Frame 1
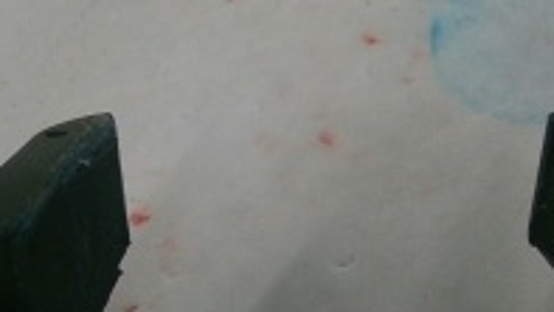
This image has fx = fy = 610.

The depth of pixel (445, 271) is 12 centimetres.
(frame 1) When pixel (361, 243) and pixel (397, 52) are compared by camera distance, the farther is pixel (397, 52).
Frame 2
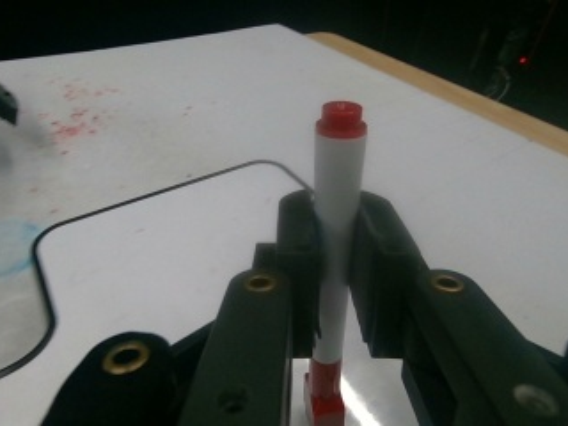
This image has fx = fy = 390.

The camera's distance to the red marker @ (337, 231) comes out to 9 centimetres.
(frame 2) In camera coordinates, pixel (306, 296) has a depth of 8 centimetres.
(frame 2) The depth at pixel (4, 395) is 15 centimetres.
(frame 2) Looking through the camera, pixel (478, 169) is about 29 centimetres away.
